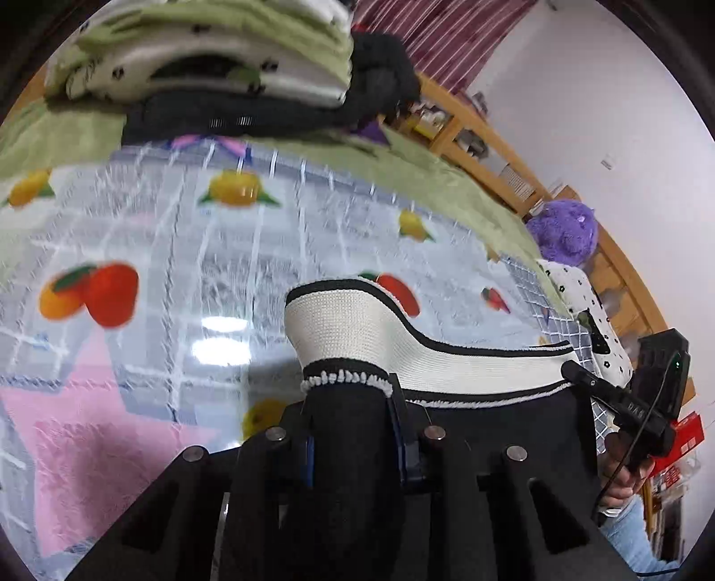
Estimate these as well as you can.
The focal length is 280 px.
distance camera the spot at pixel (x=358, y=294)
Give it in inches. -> 5.0 inches.
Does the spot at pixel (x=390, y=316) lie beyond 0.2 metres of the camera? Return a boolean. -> False
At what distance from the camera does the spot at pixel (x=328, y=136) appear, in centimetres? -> 47.0 centimetres.
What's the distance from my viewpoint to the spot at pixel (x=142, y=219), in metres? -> 0.168 metres.
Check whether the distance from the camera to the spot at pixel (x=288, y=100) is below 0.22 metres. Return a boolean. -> False
